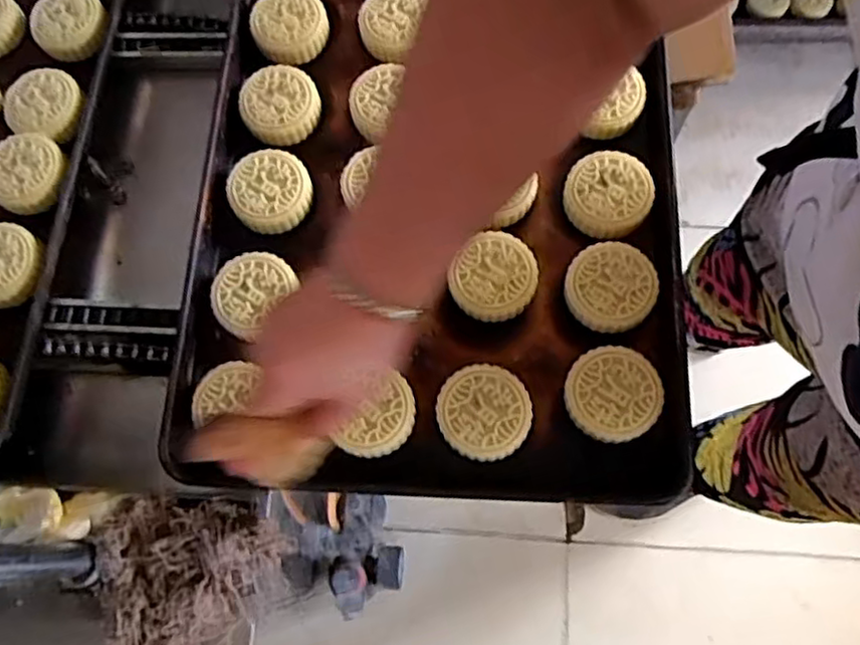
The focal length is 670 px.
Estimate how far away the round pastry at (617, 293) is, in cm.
53.8
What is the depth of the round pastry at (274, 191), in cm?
58.7
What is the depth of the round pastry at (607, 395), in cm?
51.2
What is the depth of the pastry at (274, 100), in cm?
61.2
